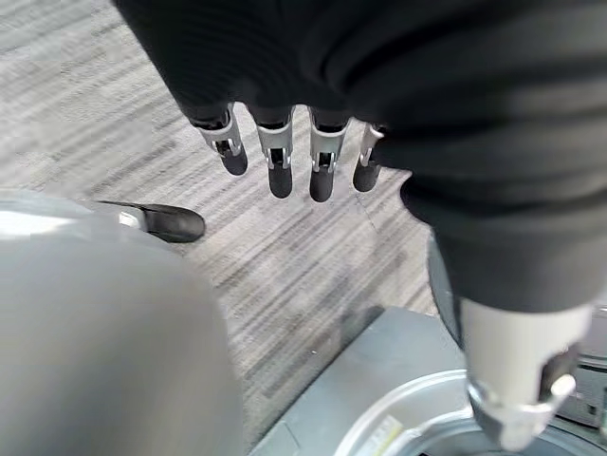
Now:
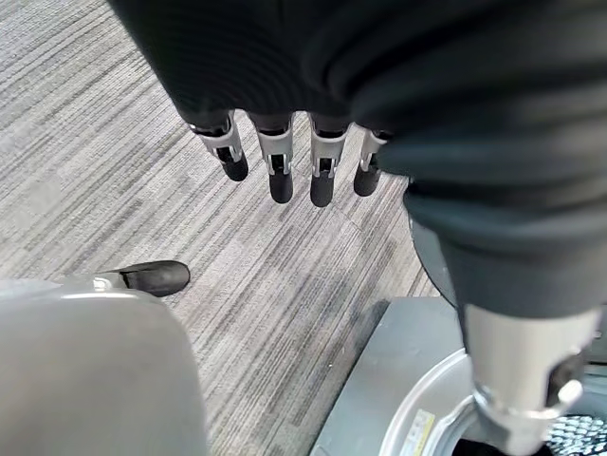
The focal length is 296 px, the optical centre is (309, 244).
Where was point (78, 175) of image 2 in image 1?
[122, 99]
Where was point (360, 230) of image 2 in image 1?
[377, 233]
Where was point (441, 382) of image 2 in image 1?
[417, 397]
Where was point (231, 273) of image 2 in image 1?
[244, 238]
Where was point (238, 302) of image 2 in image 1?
[243, 268]
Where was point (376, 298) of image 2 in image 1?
[372, 302]
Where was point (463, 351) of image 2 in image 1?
[446, 374]
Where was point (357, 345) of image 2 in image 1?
[342, 340]
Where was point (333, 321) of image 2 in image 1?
[326, 312]
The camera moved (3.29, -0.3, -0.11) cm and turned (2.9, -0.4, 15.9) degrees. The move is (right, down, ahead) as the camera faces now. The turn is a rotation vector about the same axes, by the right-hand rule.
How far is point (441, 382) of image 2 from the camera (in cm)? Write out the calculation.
Match in image 1: (417, 397)
Lens distortion: small
Corrected for the turn = (417, 397) rotated by (-2.9, 0.4, -15.9) degrees = (463, 380)
Disparity in x = 463 - 441 = 22 px
Pixels from centre = 463 - 309 = 154 px
Depth = (focal length * move right - pixels from centre * move ahead) / disparity = (296 * 3.29 - 154 * (-0.11)) / 22 = (973.84 - (-16.94)) / 22 = 990.78 / 22 = 45.0 cm
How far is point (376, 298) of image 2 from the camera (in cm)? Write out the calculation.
Match in image 1: (372, 302)
Lens distortion: small
Corrected for the turn = (372, 302) rotated by (-2.9, 0.4, -15.9) degrees = (390, 298)
Disparity in x = 390 - 376 = 14 px
Pixels from centre = 390 - 309 = 81 px
Depth = (focal length * move right - pixels from centre * move ahead) / disparity = (296 * 3.29 - 81 * (-0.11)) / 14 = (973.84 - (-8.91)) / 14 = 982.75 / 14 = 70.2 cm
